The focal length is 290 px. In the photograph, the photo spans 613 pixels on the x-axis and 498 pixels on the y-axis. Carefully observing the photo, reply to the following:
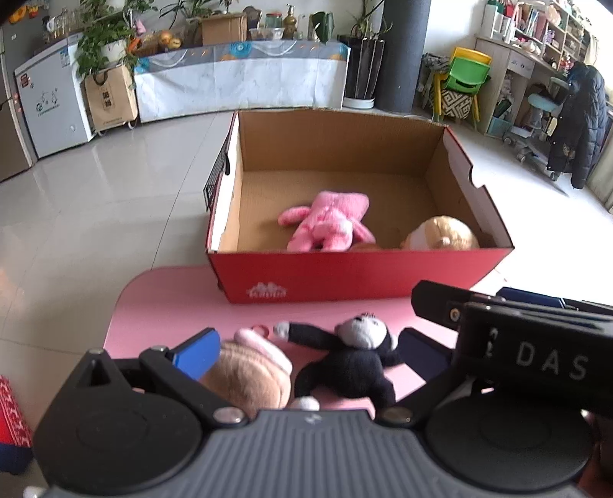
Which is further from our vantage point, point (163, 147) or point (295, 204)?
point (163, 147)

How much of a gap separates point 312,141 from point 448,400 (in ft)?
1.318

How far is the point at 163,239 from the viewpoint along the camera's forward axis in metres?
0.741

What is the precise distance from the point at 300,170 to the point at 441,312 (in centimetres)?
38.3

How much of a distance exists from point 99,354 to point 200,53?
1.629 meters

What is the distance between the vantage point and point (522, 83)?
48.61 inches

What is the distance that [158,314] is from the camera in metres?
0.314

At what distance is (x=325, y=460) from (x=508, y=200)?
136.8cm

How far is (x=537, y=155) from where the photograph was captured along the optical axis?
4.438 ft

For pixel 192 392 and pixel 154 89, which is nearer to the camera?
pixel 192 392

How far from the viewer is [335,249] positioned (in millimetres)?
321

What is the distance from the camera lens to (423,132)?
0.385 m

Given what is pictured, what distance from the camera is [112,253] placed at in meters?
0.694

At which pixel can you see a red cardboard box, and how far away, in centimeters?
(360, 272), 27.6 centimeters

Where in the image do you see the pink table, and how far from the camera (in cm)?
(168,299), 32.9 cm

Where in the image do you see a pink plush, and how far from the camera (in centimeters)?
[326, 222], 33.2 centimeters

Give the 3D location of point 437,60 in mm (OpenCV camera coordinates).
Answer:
(782, -1281, 1323)

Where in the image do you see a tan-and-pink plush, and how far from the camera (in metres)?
(249, 371), 0.216 metres

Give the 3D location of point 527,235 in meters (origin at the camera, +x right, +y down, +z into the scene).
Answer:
(0.852, -0.116, 0.894)

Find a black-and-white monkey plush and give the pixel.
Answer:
(353,356)

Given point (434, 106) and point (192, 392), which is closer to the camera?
point (192, 392)

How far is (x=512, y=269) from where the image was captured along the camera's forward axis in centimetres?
76.2

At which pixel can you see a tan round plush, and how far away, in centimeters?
(440, 238), 28.9 centimeters
